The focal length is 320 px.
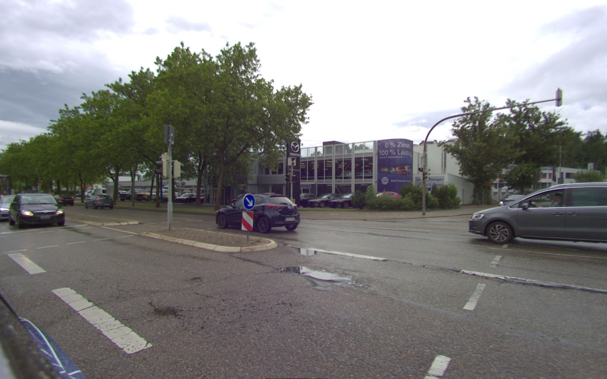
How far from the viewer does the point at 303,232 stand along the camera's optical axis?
40.4ft

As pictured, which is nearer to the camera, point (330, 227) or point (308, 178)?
point (330, 227)

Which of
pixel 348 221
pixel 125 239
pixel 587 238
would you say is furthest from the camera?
pixel 348 221

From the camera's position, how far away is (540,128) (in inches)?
1518

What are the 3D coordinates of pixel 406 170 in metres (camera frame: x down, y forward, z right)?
(-1.72, 31.06, 10.64)

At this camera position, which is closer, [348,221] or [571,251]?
[571,251]

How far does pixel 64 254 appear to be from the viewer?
781cm

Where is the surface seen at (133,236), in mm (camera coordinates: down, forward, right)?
(1608, 10899, -5712)

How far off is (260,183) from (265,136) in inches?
822

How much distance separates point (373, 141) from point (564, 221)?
24.7 meters

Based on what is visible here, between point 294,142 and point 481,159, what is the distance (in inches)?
754

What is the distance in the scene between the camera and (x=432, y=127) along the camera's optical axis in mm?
20288

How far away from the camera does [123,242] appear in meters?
9.67

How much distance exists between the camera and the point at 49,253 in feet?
26.1

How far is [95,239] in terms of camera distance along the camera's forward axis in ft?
33.7

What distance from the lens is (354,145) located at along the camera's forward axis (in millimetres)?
33782

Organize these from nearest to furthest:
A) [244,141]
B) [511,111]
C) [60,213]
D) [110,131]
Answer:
[60,213] < [244,141] < [110,131] < [511,111]

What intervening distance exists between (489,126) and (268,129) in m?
23.6

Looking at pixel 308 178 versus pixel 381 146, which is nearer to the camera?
pixel 381 146

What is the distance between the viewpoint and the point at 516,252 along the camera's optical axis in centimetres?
884

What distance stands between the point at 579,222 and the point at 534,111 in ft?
127

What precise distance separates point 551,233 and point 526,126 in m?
41.0

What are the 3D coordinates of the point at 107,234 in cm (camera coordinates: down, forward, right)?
(164, 1162, -706)
